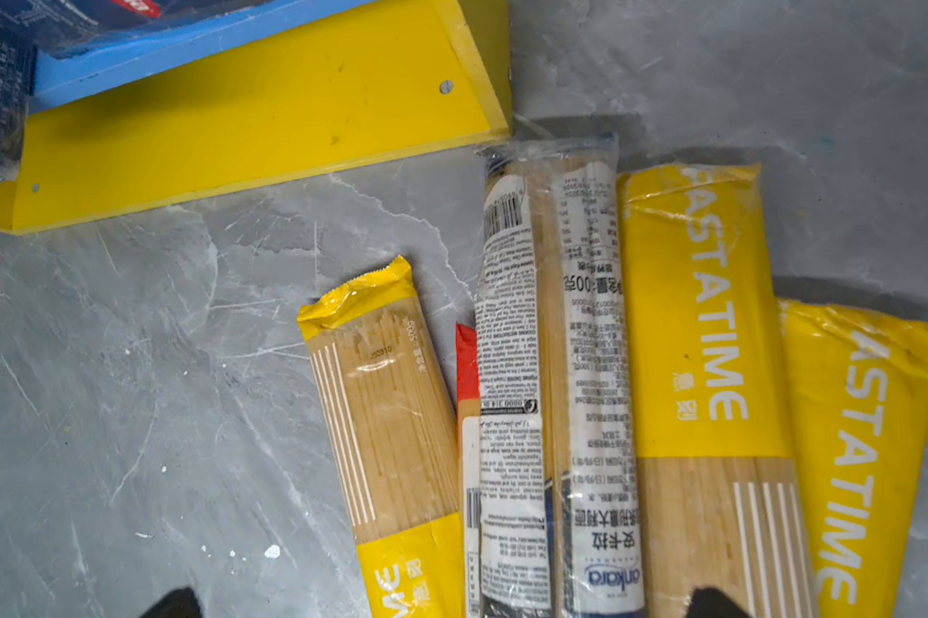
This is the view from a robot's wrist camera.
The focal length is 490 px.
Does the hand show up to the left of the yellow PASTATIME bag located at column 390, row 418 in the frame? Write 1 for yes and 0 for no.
0
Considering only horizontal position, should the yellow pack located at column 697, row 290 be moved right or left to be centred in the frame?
left
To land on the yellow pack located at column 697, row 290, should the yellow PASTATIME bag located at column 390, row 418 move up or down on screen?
up
